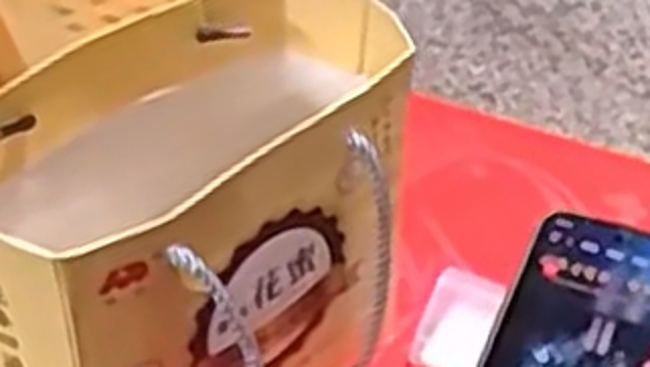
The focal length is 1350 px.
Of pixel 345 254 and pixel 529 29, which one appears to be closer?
pixel 345 254

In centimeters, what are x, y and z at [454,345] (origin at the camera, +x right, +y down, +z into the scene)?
(5.4, 6.7, 55.2)

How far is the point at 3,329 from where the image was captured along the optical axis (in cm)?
42.9

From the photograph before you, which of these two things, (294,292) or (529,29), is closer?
(294,292)

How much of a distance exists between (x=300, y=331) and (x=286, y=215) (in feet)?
0.20

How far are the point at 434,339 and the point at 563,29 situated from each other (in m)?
0.97

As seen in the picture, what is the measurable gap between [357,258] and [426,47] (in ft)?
3.22

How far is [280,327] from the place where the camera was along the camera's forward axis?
1.560 feet

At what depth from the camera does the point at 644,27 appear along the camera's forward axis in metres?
1.46

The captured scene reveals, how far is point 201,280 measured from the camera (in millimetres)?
423

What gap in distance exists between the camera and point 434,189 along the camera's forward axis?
2.066ft

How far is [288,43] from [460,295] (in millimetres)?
128

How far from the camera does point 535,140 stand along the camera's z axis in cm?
65.3

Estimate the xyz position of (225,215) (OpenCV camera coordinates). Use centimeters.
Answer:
(-3.1, 1.0, 42.1)

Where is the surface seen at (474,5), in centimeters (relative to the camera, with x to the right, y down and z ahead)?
(16.6, -19.7, 149.5)

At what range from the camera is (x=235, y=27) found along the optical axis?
1.608ft

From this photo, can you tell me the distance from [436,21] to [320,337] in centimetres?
101.7

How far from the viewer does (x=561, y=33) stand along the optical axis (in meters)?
1.46

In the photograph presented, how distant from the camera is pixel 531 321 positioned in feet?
1.73

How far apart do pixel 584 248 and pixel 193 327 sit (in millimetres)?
175
